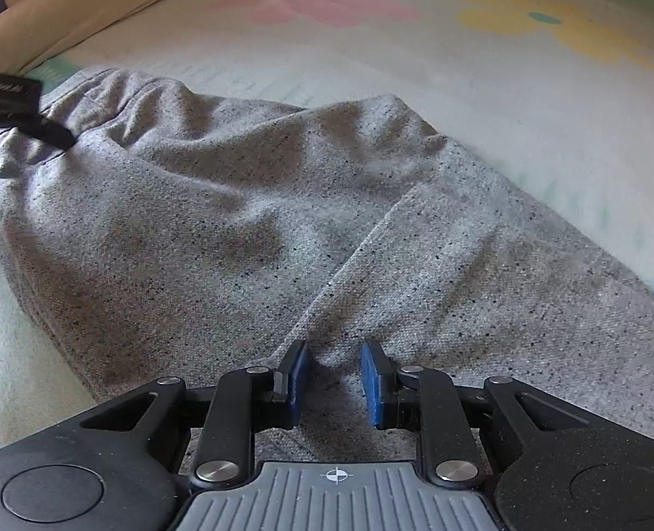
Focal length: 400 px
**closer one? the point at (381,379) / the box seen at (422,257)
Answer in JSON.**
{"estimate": null}

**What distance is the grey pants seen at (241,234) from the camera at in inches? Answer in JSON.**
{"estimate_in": 7.1}

